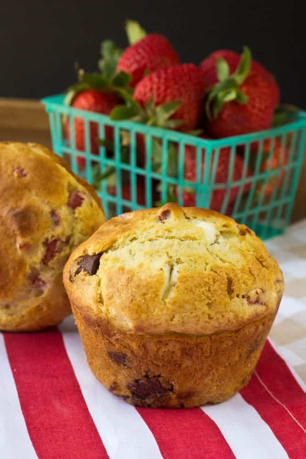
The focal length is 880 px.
Between the strawberry stem at (x=228, y=85) and the chocolate chip in muffin at (x=148, y=387), the bigger item is the strawberry stem.
The width of the muffin at (x=174, y=304) is 7.5 cm.
Relative to the camera, the chocolate chip in muffin at (x=148, y=387) sits at a depth of 31.8 cm.
Edge to edge, the red strawberry at (x=239, y=100) spans 4.2 cm.
The strawberry stem at (x=228, y=85) lies at roughly 42.0 cm from the camera.
The Euclidean distance from the muffin at (x=174, y=304) to the chocolate chip in muffin at (x=148, y=387) measures 3.5 cm.
Out of the red strawberry at (x=239, y=100) and the muffin at (x=174, y=304), the one further from the camera is the red strawberry.
